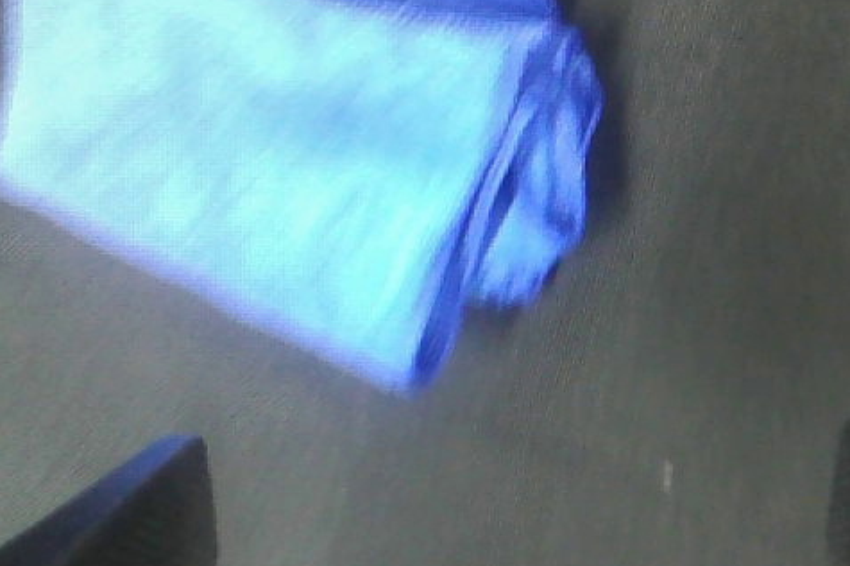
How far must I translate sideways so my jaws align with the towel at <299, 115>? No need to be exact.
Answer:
5 cm to the left
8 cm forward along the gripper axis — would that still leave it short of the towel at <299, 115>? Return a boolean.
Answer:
True
